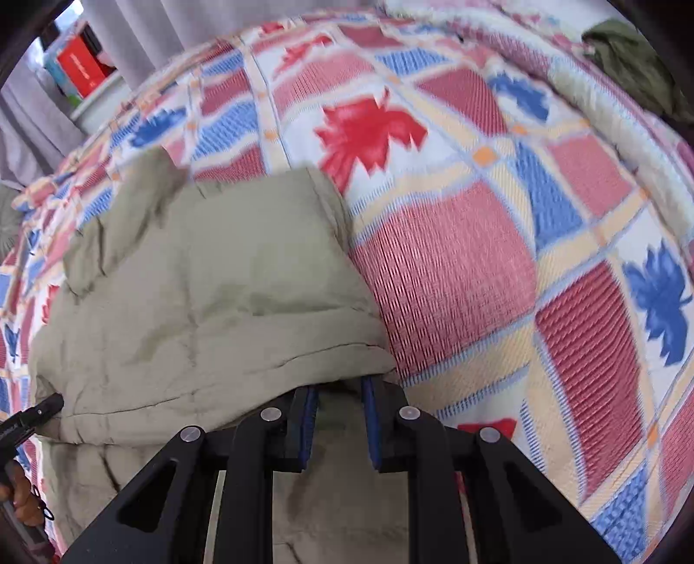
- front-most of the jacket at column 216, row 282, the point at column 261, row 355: point at column 261, row 355
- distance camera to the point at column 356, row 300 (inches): 5.5
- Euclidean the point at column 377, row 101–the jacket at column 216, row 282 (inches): 9.5
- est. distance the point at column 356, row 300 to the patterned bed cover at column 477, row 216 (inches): 4.0
